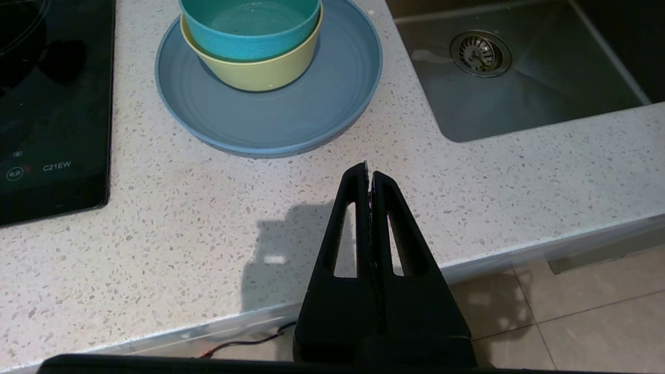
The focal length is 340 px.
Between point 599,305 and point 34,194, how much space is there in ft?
4.323

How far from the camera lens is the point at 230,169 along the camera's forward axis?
0.276 metres

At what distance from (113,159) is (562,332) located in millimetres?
1166

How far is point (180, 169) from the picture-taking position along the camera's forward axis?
276 millimetres

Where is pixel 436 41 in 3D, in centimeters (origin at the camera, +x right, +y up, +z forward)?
(19.6, 28.6, 63.6)

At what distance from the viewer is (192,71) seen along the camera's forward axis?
29.3cm

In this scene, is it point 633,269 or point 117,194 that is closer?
point 117,194

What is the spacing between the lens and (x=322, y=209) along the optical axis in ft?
0.864

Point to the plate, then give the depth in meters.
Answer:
[270,122], 0.282 meters

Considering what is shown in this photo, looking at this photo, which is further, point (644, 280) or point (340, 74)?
point (644, 280)

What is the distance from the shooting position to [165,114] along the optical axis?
297mm

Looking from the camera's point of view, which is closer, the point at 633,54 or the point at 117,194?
the point at 117,194

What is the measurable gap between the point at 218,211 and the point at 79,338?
0.401 feet

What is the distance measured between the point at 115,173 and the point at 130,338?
0.132 metres

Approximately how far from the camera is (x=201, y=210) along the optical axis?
26.1cm

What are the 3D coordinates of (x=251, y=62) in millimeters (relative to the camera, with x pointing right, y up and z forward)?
(-63, 100, 261)

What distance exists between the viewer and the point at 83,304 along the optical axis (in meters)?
0.232

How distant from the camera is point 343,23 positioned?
0.319 metres
